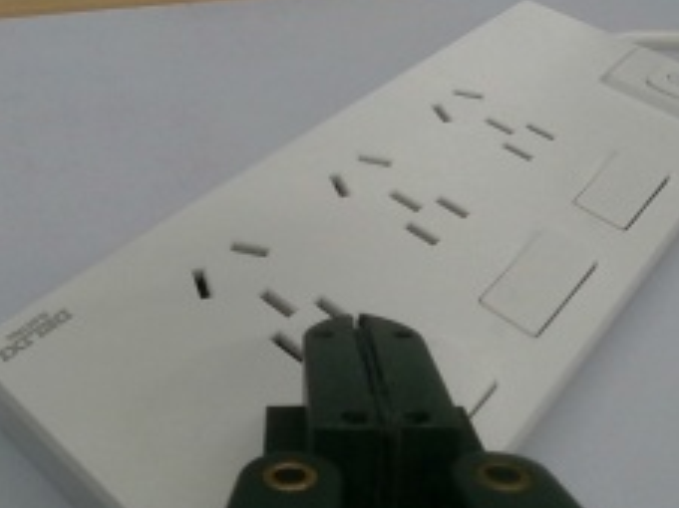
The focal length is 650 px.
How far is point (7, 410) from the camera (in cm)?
11.7
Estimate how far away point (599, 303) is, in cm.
13.7
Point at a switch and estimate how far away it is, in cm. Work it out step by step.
Location: (530, 294)
Edge pixels: (515, 261), (563, 301)
Size in the image = √((563 - 515)² + (301 - 261)²) = 62 px
Actual size ≈ 1.3 cm
Distance from the camera = focal length × actual size / size in the image = 650 × 1.3 / 62 = 13.6 cm
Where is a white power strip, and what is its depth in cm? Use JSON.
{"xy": [474, 210], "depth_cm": 15.2}
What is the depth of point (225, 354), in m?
0.122
